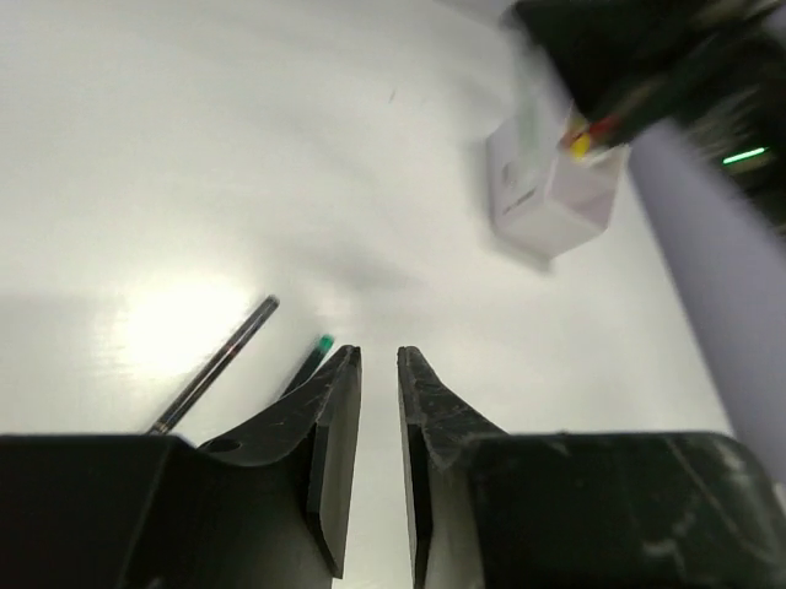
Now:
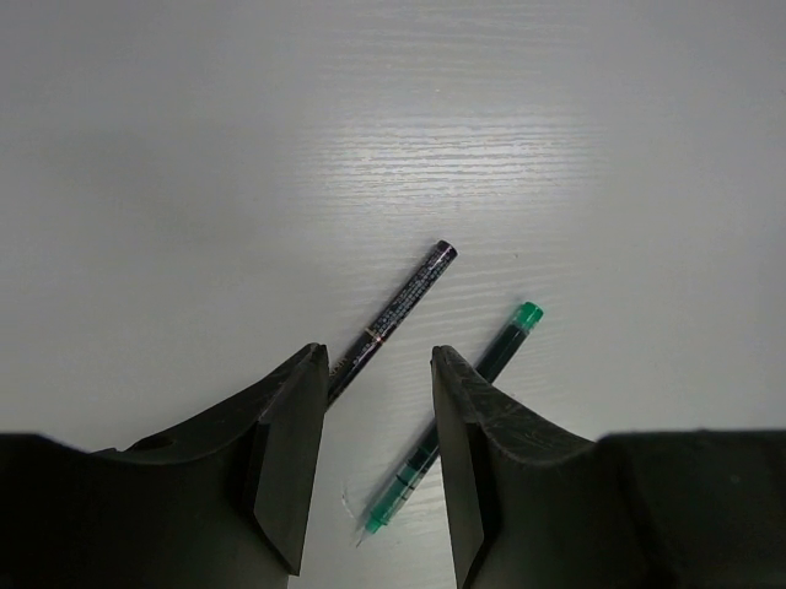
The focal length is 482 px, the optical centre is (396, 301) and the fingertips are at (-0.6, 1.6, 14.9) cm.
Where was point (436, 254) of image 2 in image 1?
[264, 306]
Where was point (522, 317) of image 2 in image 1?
[320, 345]
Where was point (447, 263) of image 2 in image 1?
[272, 310]
